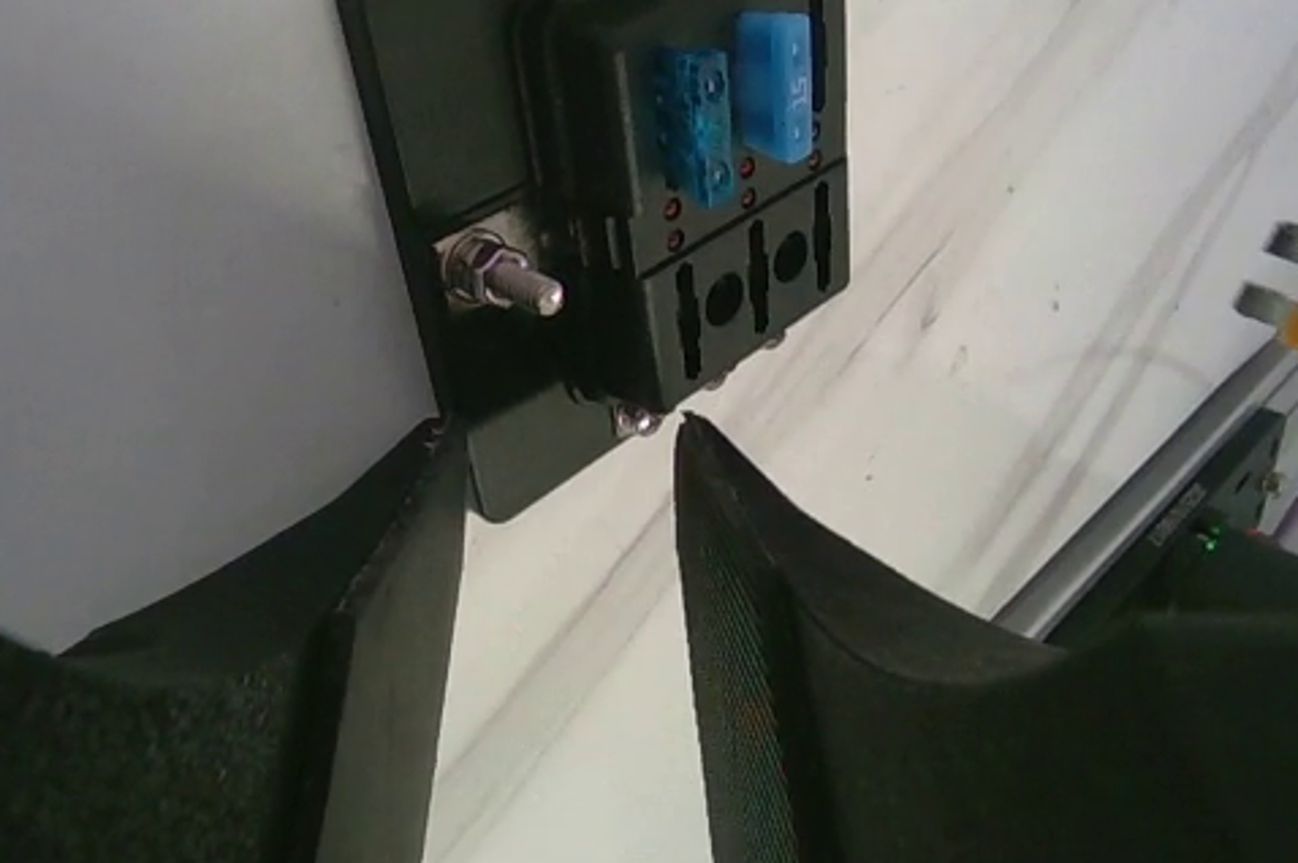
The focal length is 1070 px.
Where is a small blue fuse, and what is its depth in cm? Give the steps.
Position in the image: (772, 39)
Edge pixels: (771, 14), (775, 158)
Apparent size = √((775 − 771)² + (158 − 14)²) = 144 px
Real size ≈ 1.8 cm
Distance = focal length × real size ÷ apparent size = 1070 × 1.8 ÷ 144 = 13.4 cm
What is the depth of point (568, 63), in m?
0.132
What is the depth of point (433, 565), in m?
0.119
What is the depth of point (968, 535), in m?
0.295
